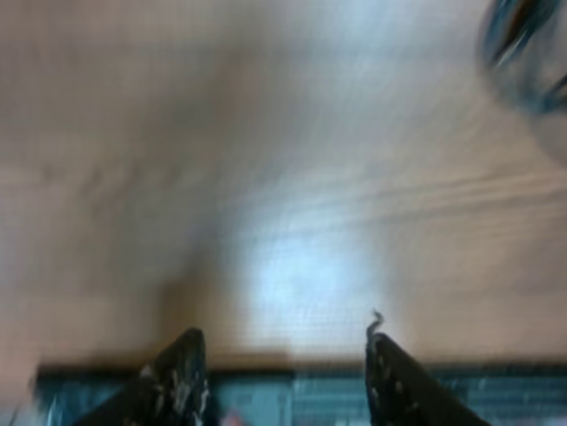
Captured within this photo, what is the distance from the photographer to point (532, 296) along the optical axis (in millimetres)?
353

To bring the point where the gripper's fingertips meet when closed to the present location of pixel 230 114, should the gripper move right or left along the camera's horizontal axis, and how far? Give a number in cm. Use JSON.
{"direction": "left", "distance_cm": 3.9}

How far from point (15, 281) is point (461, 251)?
396mm

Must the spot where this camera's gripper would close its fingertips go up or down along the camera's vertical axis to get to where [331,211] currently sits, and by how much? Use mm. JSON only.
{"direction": "up", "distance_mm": 35}

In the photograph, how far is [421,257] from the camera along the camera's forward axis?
335 millimetres

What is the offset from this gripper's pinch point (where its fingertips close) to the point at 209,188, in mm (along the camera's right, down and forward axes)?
(-60, -53, 213)

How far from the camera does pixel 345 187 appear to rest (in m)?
0.308

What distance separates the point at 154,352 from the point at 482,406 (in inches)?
13.64

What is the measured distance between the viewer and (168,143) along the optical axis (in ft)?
0.961

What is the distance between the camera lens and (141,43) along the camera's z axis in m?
0.264

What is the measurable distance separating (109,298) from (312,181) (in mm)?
215

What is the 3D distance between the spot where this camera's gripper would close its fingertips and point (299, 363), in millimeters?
314

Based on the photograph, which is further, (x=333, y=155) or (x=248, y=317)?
(x=248, y=317)

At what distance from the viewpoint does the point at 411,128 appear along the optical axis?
28.8 cm

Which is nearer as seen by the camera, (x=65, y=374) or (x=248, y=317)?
(x=248, y=317)

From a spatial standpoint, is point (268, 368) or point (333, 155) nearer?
point (333, 155)

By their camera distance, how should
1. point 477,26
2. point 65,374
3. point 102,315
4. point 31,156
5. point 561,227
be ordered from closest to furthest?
1. point 477,26
2. point 31,156
3. point 561,227
4. point 102,315
5. point 65,374

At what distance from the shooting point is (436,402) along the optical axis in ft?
0.199

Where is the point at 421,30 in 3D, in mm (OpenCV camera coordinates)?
(95, -125, 261)

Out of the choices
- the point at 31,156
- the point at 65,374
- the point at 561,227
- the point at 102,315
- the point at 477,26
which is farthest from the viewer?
the point at 65,374

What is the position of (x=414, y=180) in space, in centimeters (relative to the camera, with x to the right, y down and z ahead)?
(10.5, -2.6, 30.6)

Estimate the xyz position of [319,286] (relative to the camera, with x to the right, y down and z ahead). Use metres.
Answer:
(0.033, 0.067, 0.348)

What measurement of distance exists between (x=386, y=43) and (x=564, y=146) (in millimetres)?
165

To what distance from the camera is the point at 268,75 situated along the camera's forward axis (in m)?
0.273

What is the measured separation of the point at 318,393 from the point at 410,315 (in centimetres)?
12.4

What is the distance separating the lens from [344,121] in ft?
0.939

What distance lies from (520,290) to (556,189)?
0.100m
